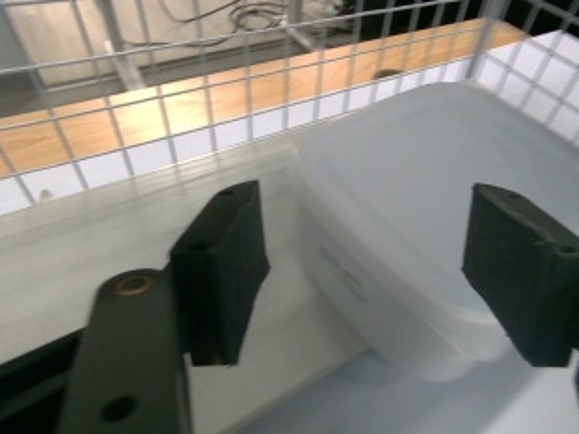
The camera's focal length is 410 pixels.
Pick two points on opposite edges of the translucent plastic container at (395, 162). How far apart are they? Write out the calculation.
Actual size ≈ 13.4 cm
Edge pixels: (341, 310), (528, 117)
Size in pixels = √((528 − 341)² + (310 − 117)²) = 269 px
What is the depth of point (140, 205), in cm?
21.7
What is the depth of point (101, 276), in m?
0.19
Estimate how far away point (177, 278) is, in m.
0.07
